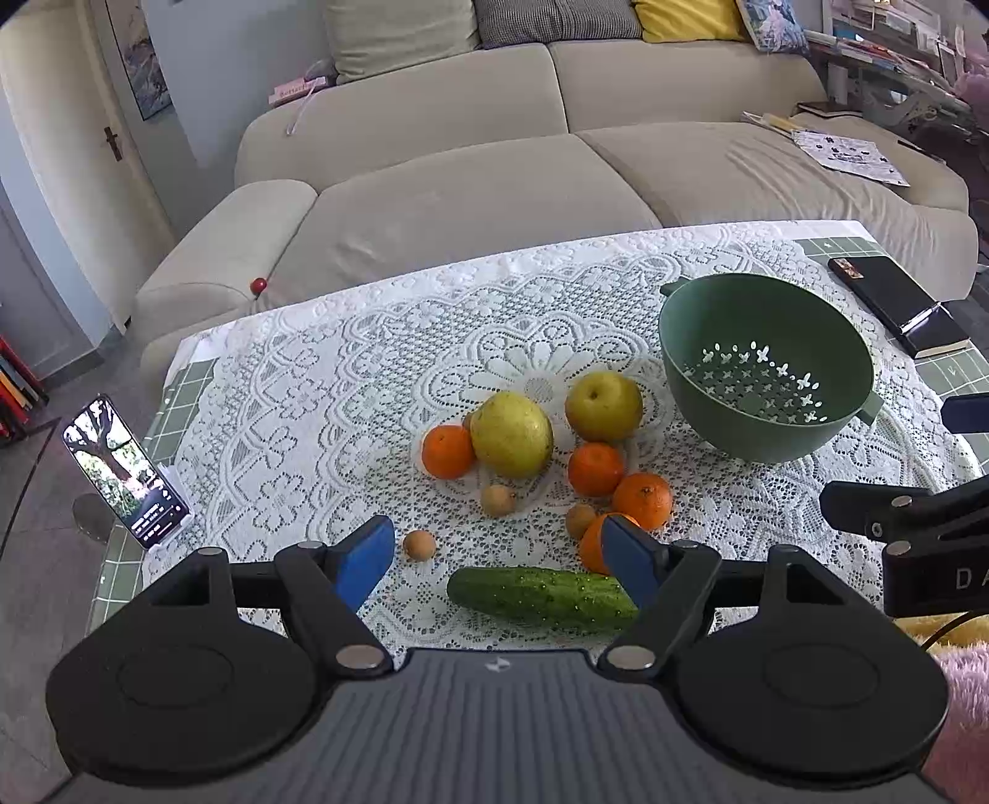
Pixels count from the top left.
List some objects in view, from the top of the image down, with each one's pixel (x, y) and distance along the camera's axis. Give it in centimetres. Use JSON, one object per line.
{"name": "beige pillow", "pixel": [367, 38], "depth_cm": 94.8}
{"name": "beige sofa", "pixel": [477, 153], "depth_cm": 101.3}
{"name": "green plastic colander", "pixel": [763, 368], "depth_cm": 41.1}
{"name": "smartphone", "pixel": [117, 465], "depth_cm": 33.6}
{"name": "small brown longan", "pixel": [496, 500], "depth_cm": 34.7}
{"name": "small brown longan", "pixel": [578, 518], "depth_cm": 32.5}
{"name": "small brown longan", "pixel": [420, 545], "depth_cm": 33.5}
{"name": "green cucumber", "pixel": [526, 595], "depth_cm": 27.7}

